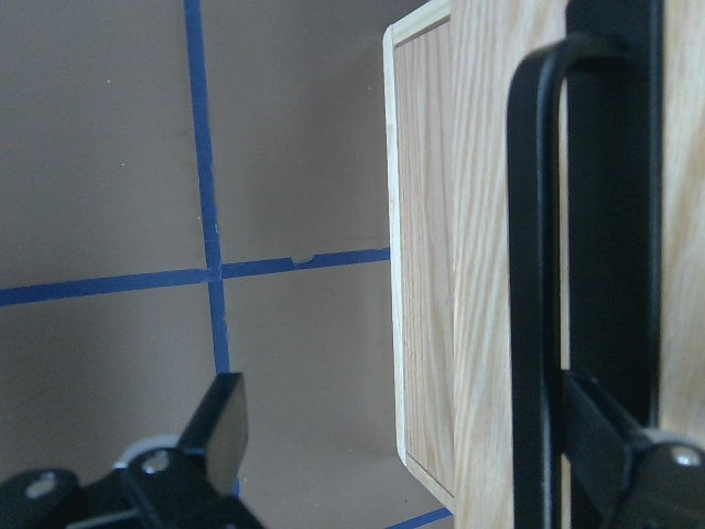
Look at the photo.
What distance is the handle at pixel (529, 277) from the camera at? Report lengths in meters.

approximately 0.138 meters

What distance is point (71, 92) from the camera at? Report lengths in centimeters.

approximately 30.2 centimeters

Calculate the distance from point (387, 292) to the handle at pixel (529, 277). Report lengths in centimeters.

approximately 27.1 centimeters

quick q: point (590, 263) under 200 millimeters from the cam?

yes

